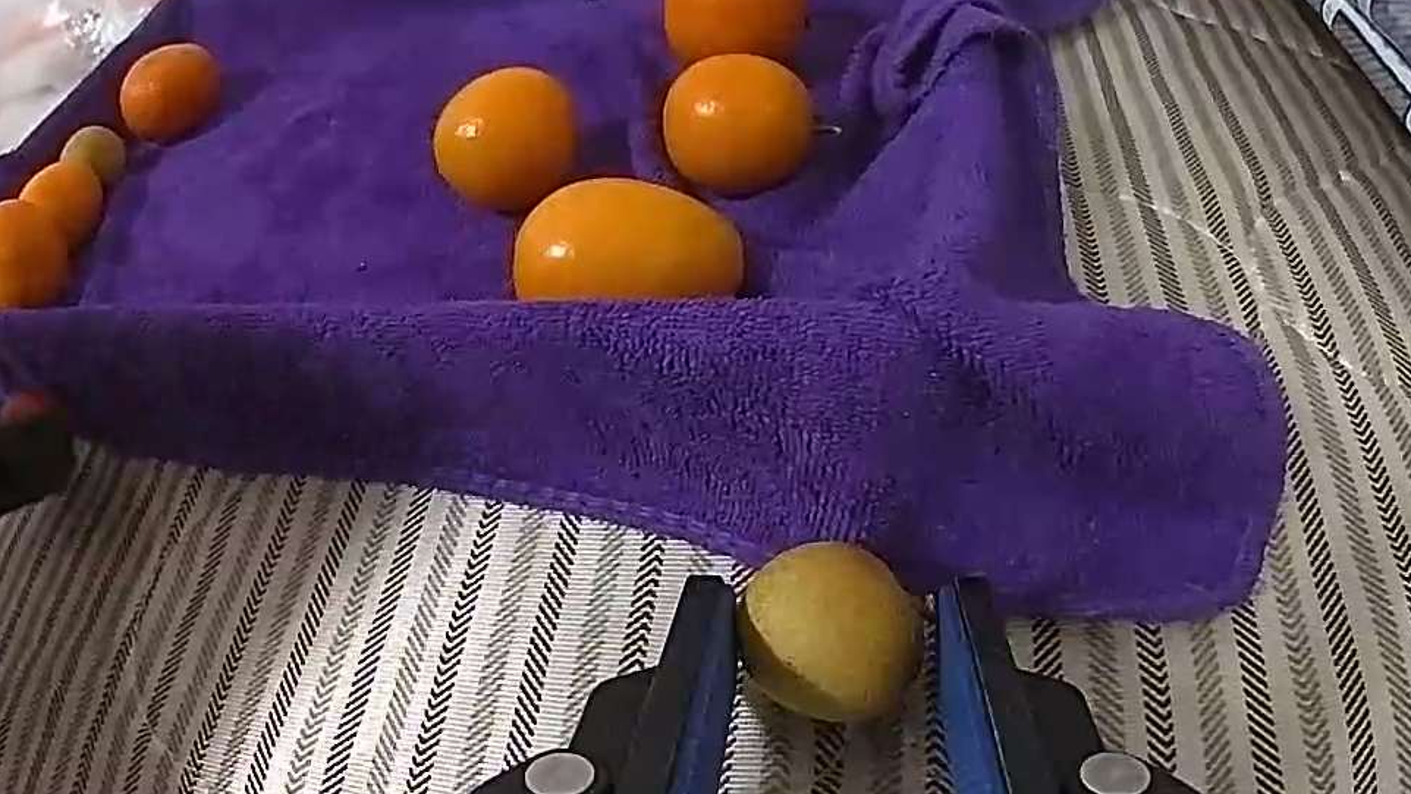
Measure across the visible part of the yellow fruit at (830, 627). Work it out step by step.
Real size: about 2.4 cm
Edge pixels: (824, 720), (837, 543)
Size in the image = sqrt((837 - 824)^2 + (720 - 543)^2) = 177 px
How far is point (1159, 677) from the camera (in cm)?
12.3
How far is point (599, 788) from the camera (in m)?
0.075
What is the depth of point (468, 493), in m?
0.155
